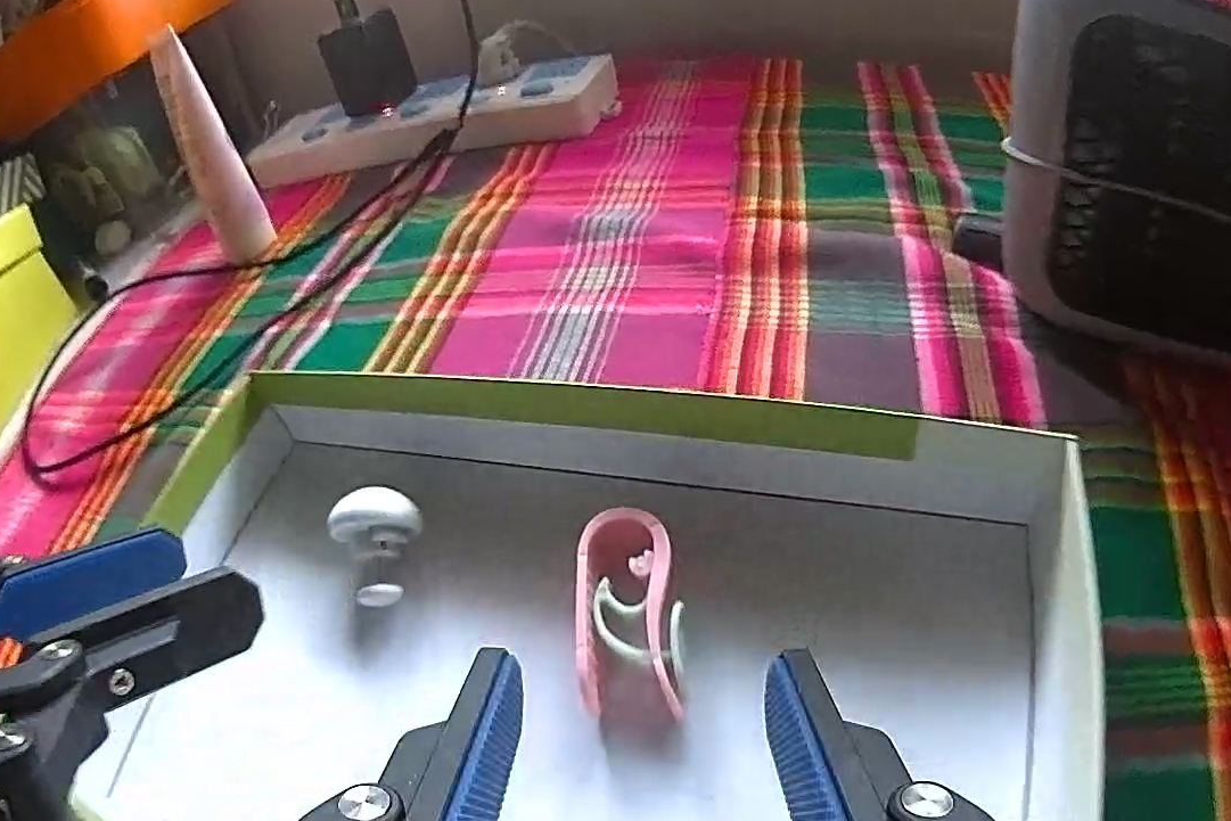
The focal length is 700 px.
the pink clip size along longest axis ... 49 millimeters
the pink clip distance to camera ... 155 millimeters
